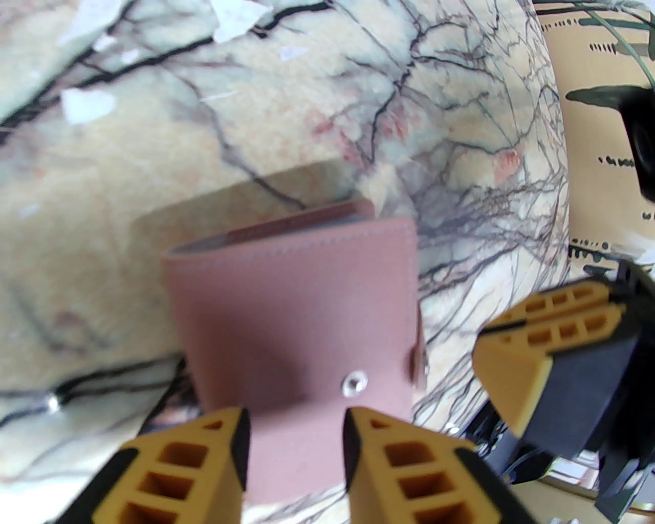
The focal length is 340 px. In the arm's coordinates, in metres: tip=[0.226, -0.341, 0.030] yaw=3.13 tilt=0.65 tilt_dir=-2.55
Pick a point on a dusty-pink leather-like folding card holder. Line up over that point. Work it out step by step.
Dusty-pink leather-like folding card holder: pixel (297, 313)
Going straight down, the gripper lands at: (273, 403)
Gap right in the image ≈ 0.007 m
Gap up in the image ≈ 0.028 m
Image right, in the arm's axes = (cos(yaw), sin(yaw)) = (cos(3.13), sin(3.13)) = (-1.000, 0.012)
Image up, in the arm's axes = (-sin(yaw), cos(yaw)) = (-0.012, -1.000)
Move = gap right × image right + gap up × image up = 0.007 × (-1.000, 0.012) + 0.028 × (-0.012, -1.000) = (-0.007, -0.028) m
Goal = tip + move = (0.226, -0.341) + (-0.007, -0.028) = (0.219, -0.369) m
Length of the move = √((-0.007)² + (-0.028)²) = 0.029 m
Lined up before the move (within 0.02 m)? 0.029 ≥ 0.02, so no
